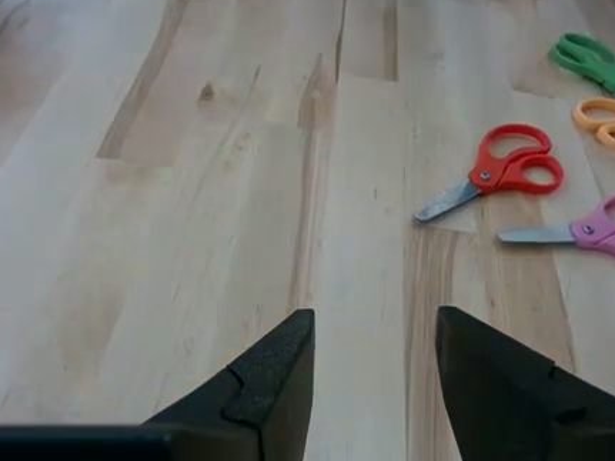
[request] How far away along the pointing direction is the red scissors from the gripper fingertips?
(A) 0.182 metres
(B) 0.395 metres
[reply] (A) 0.182 metres
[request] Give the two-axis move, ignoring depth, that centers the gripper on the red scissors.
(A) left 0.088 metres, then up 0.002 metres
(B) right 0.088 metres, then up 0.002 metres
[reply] (B) right 0.088 metres, then up 0.002 metres
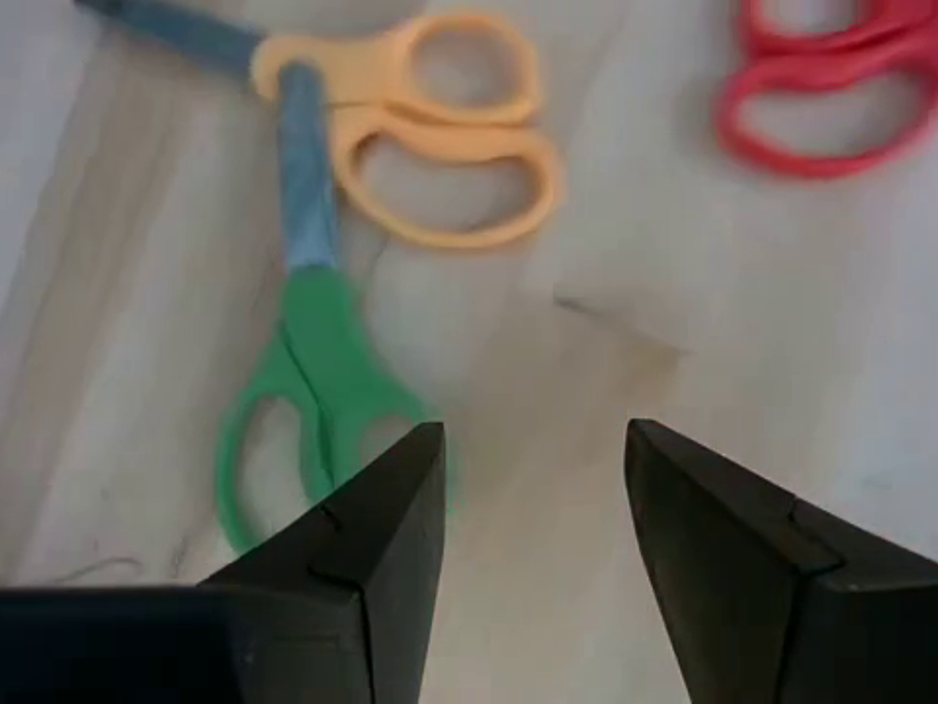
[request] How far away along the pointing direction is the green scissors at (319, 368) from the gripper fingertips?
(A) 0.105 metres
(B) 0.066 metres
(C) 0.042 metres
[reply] (C) 0.042 metres
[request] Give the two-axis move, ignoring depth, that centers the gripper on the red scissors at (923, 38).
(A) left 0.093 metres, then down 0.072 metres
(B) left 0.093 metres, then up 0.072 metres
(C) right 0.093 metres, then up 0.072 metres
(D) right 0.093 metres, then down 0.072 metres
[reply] (C) right 0.093 metres, then up 0.072 metres
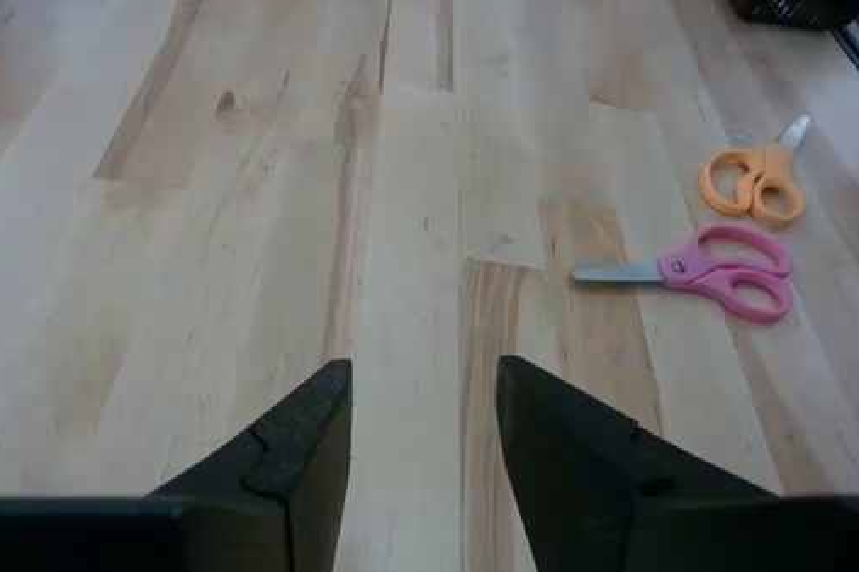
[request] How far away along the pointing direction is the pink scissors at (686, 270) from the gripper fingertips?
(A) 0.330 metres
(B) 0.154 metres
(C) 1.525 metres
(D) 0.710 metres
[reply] (B) 0.154 metres
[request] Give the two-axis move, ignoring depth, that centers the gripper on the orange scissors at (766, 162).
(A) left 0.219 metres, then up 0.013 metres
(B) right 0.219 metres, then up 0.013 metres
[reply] (B) right 0.219 metres, then up 0.013 metres
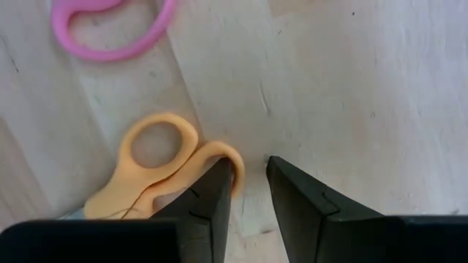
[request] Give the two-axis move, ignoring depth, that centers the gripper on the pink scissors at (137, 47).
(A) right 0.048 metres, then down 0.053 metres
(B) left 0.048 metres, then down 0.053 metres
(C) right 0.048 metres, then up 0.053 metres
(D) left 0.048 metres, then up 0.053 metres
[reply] (D) left 0.048 metres, then up 0.053 metres
